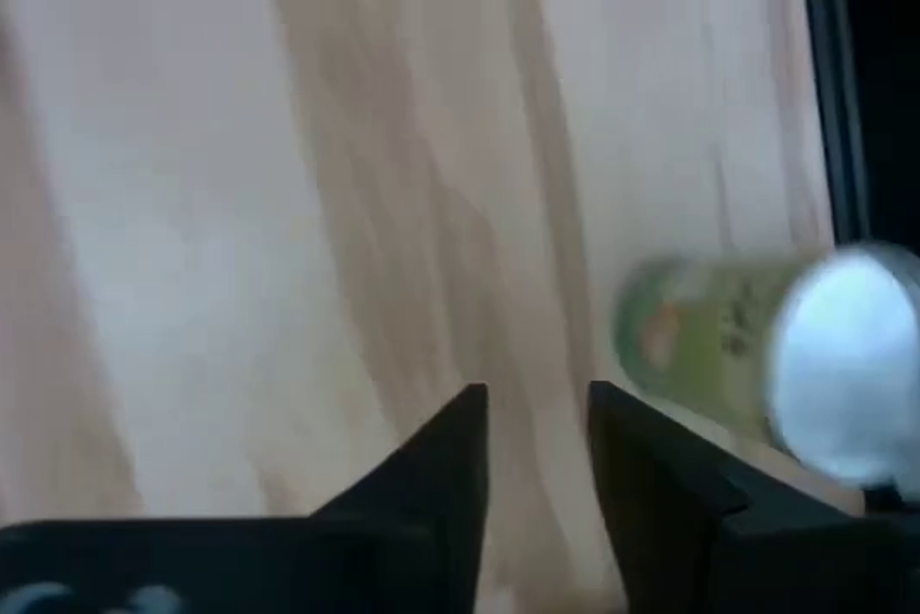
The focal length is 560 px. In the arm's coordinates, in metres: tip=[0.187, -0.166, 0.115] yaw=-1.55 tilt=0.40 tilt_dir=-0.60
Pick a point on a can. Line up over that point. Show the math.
Can: at (802, 347)
Going straight down, the gripper lands at: (441, 350)
Error right in the image ≈ 0.087 m
Error up in the image ≈ 0.007 m
Image right, in the arm's axes = (cos(yaw), sin(yaw)) = (cos(-1.55), sin(-1.55)) = (0.021, -1.000)
Image up, in the arm's axes = (-sin(yaw), cos(yaw)) = (1.000, 0.021)
Move = error right * image right + error up * image up = 0.087 * (0.021, -1.000) + 0.007 * (1.000, 0.021) = (0.009, -0.087) m
New position = tip + move = (0.187, -0.166) + (0.009, -0.087) = (0.196, -0.253) m
Length of the move = sqrt(0.009^2 + (-0.087)^2) = 0.087 m
Lined up before moving (within 0.02 m)? 0.087 >= 0.02, so no
